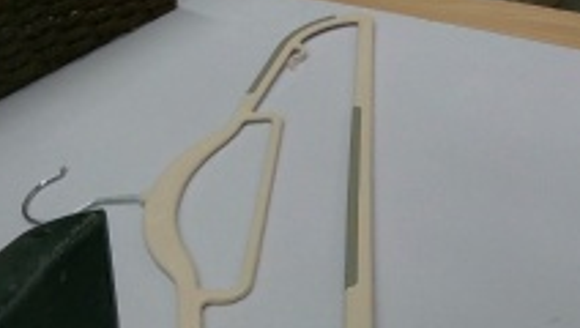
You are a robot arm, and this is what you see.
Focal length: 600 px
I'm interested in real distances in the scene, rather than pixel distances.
Between the spot at pixel <264, 168> and the spot at pixel <253, 168>, the distance is 0.8 centimetres.
The image puts the spot at pixel <551, 261> at a depth of 26.0 centimetres.
From where the picture was taken, the spot at pixel <299, 23> is about 49.8 centimetres away.
Measured point to point, the spot at pixel <283, 321> and the spot at pixel <411, 118> are 16.3 centimetres apart.
The estimated distance from the spot at pixel <392, 110> to the spot at pixel <299, 23> is 15.8 centimetres.
Looking through the camera, the spot at pixel <264, 168> is about 34.9 centimetres away.
The spot at pixel <283, 321> appears at a camera distance of 26.1 centimetres.
